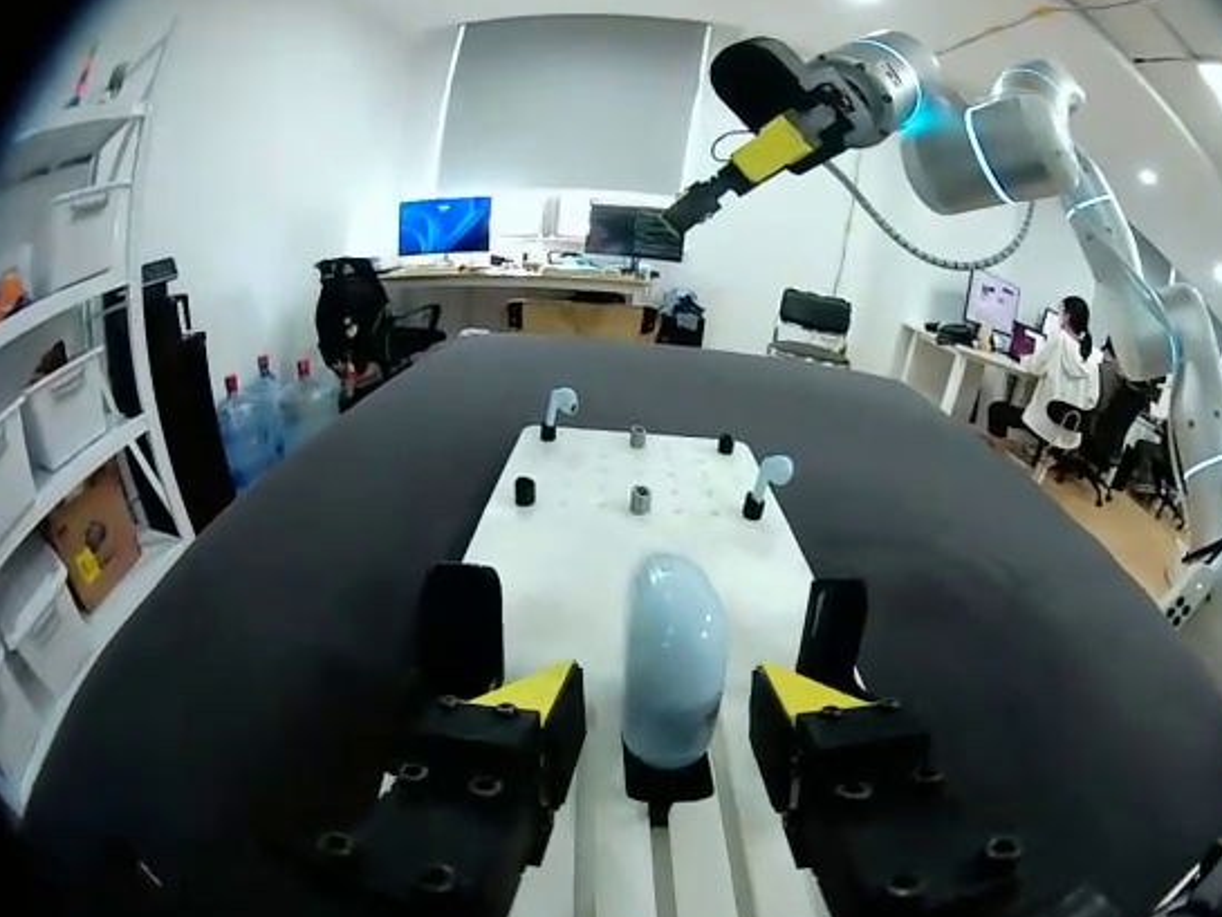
depth reading for the case	9.5cm
the case real width	2.3cm
